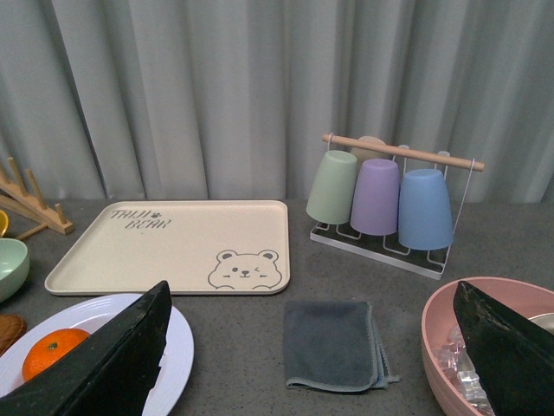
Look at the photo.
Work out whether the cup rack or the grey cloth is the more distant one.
The cup rack
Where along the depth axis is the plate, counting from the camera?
40.3cm
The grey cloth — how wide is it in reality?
12.2cm
